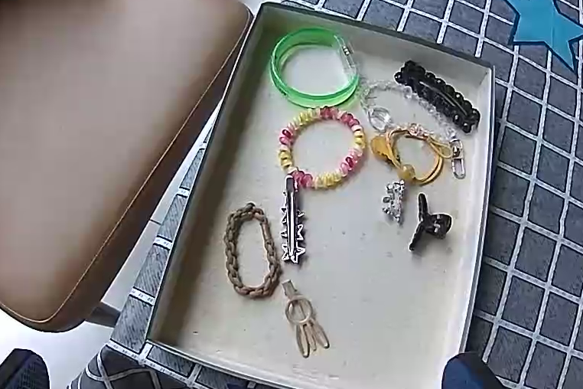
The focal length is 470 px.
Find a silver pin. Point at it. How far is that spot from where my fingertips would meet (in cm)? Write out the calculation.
Where the fingertips would meet: at (242, 340), depth ≈ 13.1 cm
Silver pin: at (291, 214), depth ≈ 34.7 cm
Ahead = object depth - fingertip depth = 34.7 - 13.1 = 21.6 cm
Right of the fingertips ≈ 3.5 cm
Down from the fingertips ≈ -3.7 cm
Total distance = √(ahead² + right² + down²) = √(21.6² + 3.5² + (-3.7)²) = 22.2 cm
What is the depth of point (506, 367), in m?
0.312
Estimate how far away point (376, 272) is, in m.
0.338
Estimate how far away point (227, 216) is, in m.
0.357
